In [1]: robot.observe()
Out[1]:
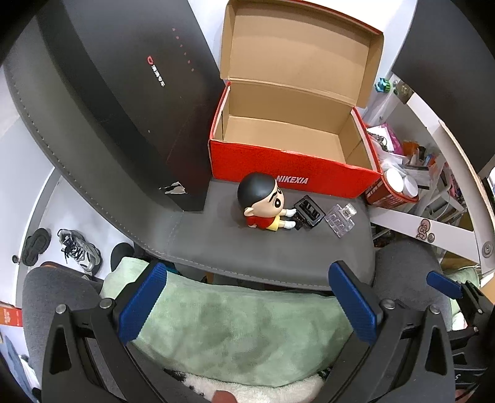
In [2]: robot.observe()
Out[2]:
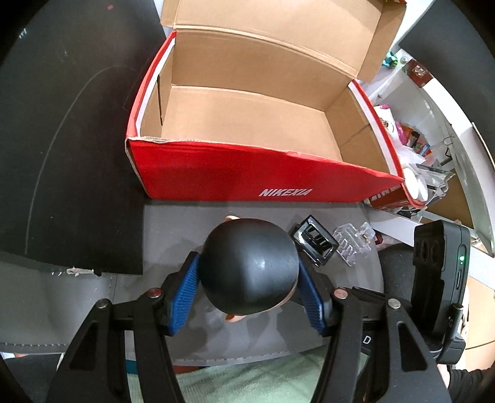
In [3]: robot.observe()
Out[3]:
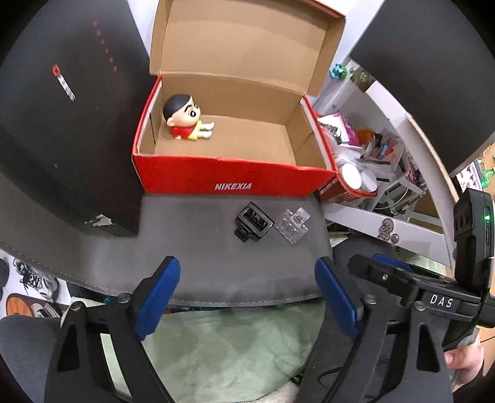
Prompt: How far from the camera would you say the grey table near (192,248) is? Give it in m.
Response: Roughly 0.271m from the viewpoint.

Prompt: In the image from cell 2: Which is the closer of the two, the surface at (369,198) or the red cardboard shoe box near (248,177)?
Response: The closer one is the red cardboard shoe box near (248,177).

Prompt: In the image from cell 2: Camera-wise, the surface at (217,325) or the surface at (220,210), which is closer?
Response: Looks like the surface at (217,325).

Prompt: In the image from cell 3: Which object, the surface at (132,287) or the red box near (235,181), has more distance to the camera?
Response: I'd go with the red box near (235,181).

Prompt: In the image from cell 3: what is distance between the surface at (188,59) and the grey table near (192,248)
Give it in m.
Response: Roughly 0.338m.

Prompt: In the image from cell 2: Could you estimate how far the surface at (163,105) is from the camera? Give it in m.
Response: Close to 0.204m.

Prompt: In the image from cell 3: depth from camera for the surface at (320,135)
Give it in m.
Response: Its depth is about 0.327m.

